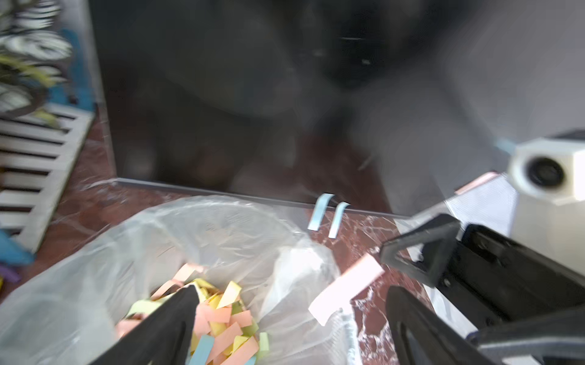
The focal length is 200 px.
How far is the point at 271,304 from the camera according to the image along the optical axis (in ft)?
0.804

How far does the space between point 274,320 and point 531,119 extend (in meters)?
0.421

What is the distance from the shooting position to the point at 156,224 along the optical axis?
15.9 cm

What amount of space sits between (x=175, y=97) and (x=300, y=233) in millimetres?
164

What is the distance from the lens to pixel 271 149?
241 mm

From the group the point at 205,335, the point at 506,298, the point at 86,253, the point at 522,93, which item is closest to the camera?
the point at 86,253

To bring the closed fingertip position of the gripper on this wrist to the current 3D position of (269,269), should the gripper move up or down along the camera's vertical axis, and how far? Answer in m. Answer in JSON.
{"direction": "down", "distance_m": 0.051}

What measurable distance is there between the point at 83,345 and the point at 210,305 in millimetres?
179

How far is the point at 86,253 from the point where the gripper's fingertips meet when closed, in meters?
0.133

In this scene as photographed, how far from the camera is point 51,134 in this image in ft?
1.216

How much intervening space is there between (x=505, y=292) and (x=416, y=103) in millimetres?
169

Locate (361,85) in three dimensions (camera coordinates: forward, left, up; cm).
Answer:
(18.6, -6.4, 8.2)

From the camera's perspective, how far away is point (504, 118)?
25.9 cm

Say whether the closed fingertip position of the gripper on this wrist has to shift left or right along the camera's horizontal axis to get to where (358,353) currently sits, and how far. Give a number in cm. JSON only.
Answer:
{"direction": "right", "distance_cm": 6.0}

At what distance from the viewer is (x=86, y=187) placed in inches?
14.59

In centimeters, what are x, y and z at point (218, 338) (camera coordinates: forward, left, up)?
(29.2, 10.3, -20.9)

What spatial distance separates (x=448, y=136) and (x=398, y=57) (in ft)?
0.531

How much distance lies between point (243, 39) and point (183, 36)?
3.8 centimetres

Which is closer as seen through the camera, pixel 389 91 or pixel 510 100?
pixel 389 91

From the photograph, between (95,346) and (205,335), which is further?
(205,335)

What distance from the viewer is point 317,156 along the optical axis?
0.868 feet

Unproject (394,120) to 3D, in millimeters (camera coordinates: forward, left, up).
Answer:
(231, -116, 64)

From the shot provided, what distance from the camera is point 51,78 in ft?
0.653

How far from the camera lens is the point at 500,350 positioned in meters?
0.098

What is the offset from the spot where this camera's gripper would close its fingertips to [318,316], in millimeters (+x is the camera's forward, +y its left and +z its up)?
(110, -27, -76)

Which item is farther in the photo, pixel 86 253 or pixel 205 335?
pixel 205 335

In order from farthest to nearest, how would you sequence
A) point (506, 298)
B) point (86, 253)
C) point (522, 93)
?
point (522, 93) > point (506, 298) > point (86, 253)
